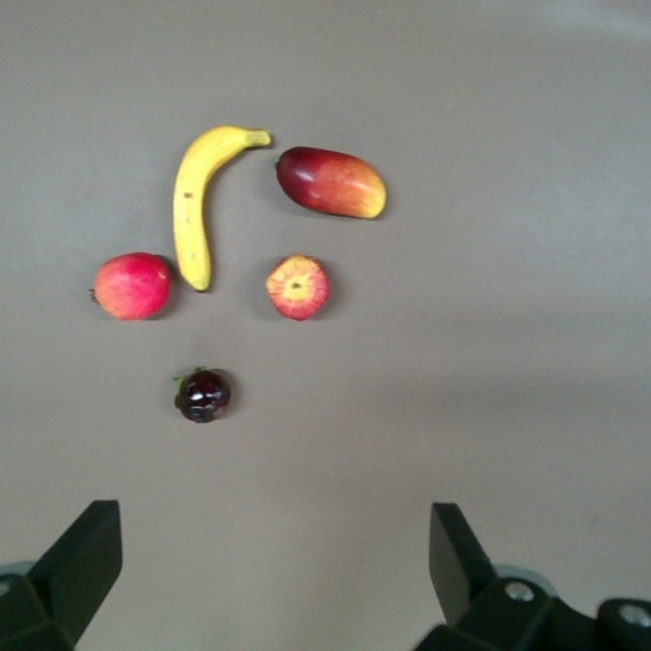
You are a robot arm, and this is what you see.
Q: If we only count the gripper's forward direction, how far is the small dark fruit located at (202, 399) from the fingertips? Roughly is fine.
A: 42cm
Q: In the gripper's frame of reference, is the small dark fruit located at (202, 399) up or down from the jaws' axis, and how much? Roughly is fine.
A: down 5cm
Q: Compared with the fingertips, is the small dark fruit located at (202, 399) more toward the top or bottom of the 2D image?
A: top
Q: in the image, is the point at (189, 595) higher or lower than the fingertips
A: lower
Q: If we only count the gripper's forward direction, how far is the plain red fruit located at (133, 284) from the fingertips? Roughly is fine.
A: 40cm
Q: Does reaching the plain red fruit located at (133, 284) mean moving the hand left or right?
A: left
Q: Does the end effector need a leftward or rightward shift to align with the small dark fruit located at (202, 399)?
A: left
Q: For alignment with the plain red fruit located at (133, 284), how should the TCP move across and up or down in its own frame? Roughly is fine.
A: left 18cm, up 8cm
